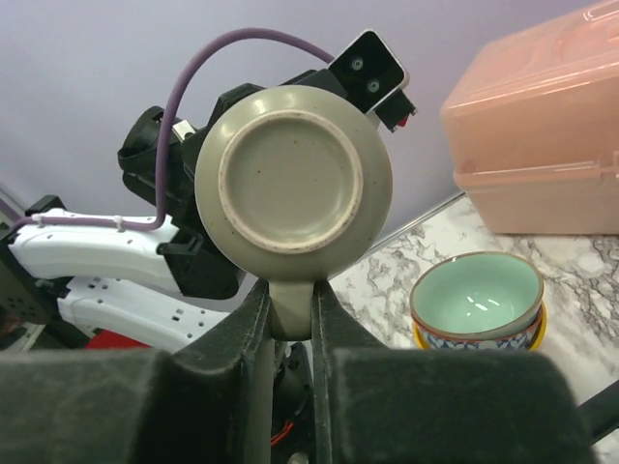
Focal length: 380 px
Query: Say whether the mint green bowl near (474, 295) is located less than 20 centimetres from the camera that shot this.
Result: No.
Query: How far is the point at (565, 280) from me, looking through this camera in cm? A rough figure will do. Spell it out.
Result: Forty-four centimetres.
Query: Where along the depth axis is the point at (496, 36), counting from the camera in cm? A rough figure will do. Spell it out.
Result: Sixty-two centimetres.
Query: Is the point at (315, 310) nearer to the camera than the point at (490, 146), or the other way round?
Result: The point at (315, 310).
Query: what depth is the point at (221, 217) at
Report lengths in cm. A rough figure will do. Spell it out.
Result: Eleven centimetres.
